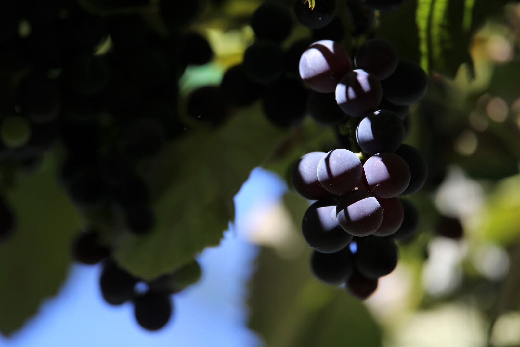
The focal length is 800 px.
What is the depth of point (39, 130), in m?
0.337
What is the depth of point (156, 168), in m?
0.369
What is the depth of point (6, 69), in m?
0.324
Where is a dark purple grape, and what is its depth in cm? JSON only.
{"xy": [324, 228], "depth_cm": 24.8}
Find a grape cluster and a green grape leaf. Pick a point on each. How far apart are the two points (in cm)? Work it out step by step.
Grape cluster: at (364, 171), depth: about 24.8 cm
Green grape leaf: at (198, 192), depth: about 35.9 cm
Offset across the image: about 6.1 cm
Depth offset = 35.9 - 24.8 = 11.1 cm
Straight-line distance = sqrt(offset across the image^2 + depth offset^2) = sqrt(6.1^2 + 11.1^2) = 12.7 cm
